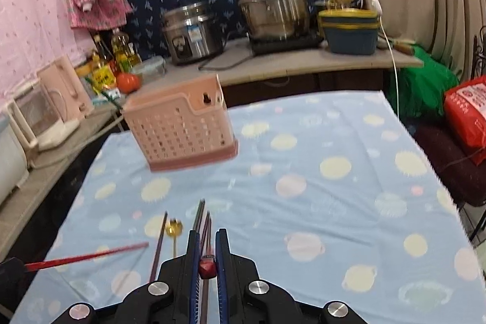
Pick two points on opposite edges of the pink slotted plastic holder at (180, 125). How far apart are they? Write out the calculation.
True size ≈ 16.1 cm
Edge pixels: (170, 85), (189, 166)
Size in the image = √((189 - 170)² + (166 - 85)²) = 83 px
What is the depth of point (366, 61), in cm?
62.3
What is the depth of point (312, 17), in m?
0.889
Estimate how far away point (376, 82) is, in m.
0.742
